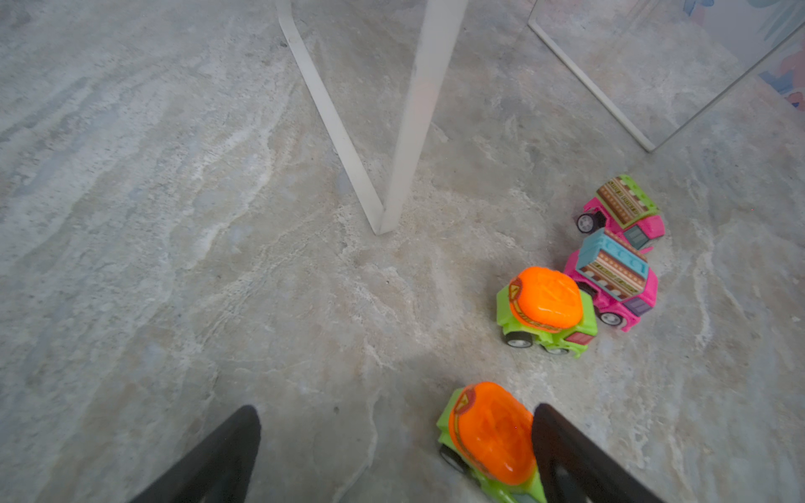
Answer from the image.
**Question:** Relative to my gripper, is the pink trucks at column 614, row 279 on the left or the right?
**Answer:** Should be right.

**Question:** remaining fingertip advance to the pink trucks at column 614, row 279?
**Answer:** 2.6 inches more.

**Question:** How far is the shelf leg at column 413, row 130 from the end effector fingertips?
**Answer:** About 3.7 inches.

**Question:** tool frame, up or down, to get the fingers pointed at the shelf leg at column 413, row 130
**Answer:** The gripper should go up.

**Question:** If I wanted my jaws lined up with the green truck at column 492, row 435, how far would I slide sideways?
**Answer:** I'd say 1.3 inches right.

